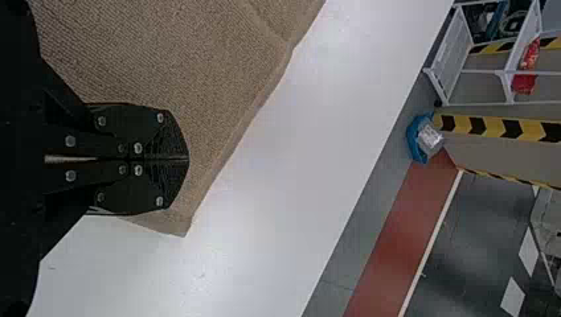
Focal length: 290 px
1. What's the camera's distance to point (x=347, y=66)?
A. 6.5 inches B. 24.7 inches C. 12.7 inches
C.
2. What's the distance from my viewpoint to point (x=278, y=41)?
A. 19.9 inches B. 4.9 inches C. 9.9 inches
C.
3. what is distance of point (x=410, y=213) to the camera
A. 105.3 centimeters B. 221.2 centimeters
B.
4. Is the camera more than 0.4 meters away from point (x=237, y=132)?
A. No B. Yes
A.
